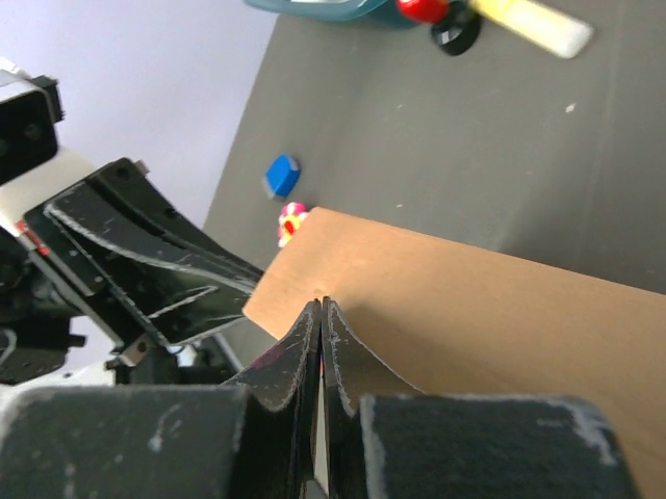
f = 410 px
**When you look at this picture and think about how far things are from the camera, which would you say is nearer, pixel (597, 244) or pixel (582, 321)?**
Pixel (582, 321)

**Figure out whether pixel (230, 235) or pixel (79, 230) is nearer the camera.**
Pixel (79, 230)

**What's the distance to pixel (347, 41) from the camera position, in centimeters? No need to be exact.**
50 cm

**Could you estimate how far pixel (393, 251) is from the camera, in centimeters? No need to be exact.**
15 cm

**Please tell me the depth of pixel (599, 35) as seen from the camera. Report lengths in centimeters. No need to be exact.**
28 cm

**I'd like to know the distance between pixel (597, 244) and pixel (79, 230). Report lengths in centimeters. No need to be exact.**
30 cm

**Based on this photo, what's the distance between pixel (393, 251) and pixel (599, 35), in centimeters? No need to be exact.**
26 cm

